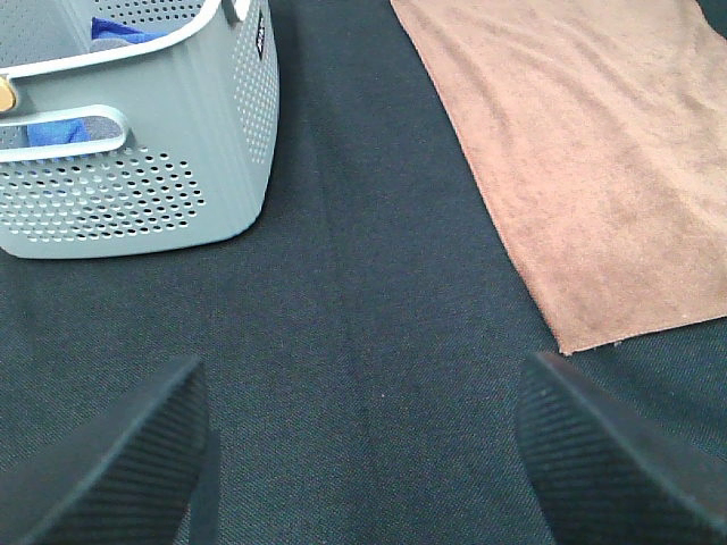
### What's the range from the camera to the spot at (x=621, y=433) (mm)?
85 mm

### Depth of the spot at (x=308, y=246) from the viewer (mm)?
458 mm

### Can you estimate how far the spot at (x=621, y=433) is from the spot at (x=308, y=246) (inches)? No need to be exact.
15 in

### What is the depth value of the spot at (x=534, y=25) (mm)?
633 mm

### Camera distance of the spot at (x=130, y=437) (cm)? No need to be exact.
8 cm

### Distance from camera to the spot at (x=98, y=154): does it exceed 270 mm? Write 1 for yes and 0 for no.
1

